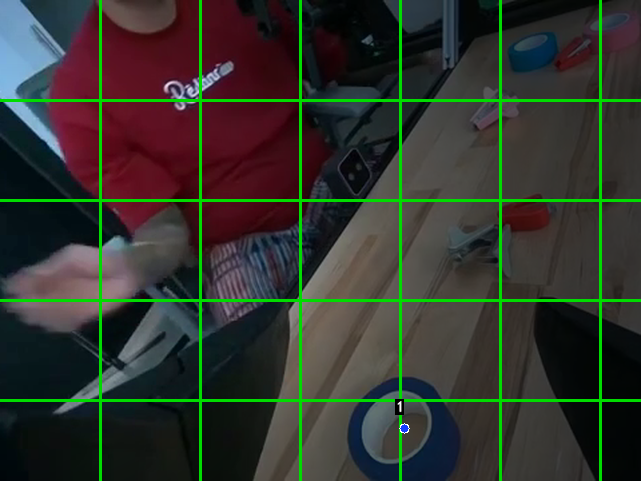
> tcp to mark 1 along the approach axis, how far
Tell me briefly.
Only counting the approach direction, mark 1 is forward of the fingertip plane by 11.8 cm.
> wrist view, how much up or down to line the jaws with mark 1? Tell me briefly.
Relative to where the jaws point in the wrist view, mark 1 is 15.0 cm down.
